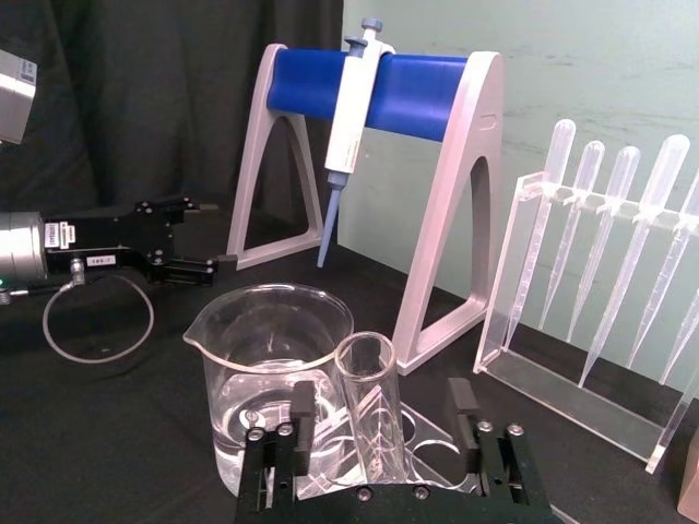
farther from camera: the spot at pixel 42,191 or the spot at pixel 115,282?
The spot at pixel 42,191.
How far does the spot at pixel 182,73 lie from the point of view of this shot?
757 mm.
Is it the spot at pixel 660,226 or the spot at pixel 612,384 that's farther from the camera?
The spot at pixel 612,384.
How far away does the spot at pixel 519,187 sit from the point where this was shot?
330 mm.
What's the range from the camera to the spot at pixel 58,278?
355 mm.
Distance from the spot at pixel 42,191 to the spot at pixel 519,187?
707 mm.
